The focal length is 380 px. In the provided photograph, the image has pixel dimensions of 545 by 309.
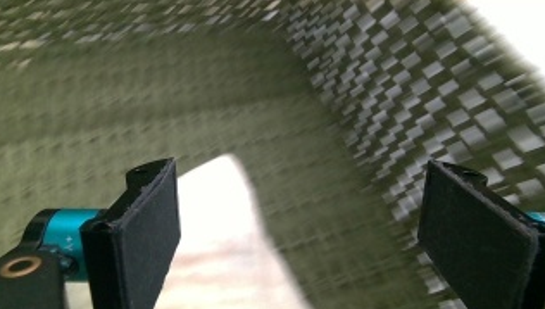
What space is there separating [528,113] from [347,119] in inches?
4.60

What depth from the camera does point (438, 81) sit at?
17.4 cm

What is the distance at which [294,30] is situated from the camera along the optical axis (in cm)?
29.3

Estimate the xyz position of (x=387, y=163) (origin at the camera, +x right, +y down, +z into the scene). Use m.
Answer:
(0.066, 0.005, 0.218)

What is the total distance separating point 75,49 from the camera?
26.5 centimetres

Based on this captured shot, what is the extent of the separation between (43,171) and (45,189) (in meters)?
0.012

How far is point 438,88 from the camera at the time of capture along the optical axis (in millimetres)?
175

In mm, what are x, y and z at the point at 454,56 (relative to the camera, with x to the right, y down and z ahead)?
(78, -42, 164)

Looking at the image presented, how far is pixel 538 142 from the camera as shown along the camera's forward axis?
0.444 feet

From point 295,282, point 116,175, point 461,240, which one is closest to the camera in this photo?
point 461,240

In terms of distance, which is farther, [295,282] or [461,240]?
[295,282]

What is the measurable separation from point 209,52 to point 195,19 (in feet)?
0.092

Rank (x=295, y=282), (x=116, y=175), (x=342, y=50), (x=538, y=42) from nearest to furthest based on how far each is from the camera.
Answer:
(x=295, y=282)
(x=116, y=175)
(x=342, y=50)
(x=538, y=42)

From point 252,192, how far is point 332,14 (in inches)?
4.92

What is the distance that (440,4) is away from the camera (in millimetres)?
165

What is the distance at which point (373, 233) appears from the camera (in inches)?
8.38

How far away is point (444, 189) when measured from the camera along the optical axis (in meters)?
0.094

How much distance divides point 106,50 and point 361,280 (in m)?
0.229

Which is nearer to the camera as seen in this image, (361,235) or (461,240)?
(461,240)

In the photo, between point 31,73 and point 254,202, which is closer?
point 254,202

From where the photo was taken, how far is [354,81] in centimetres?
23.4

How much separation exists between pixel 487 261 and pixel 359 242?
0.441 ft

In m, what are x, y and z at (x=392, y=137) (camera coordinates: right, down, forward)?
(0.067, -0.010, 0.211)
